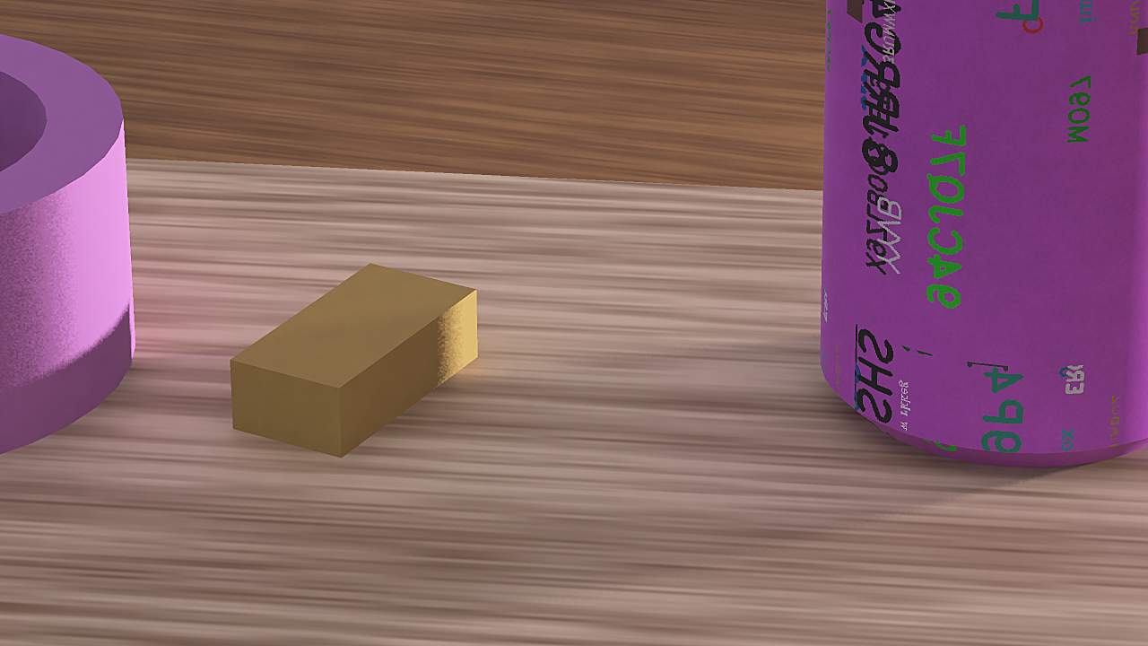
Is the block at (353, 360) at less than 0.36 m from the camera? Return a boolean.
false
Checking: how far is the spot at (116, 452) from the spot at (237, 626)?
0.071 m
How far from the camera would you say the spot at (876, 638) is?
0.806 m
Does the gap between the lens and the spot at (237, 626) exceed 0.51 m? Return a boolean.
true
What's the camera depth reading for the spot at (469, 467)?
0.865 m
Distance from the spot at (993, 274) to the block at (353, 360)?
0.122 m
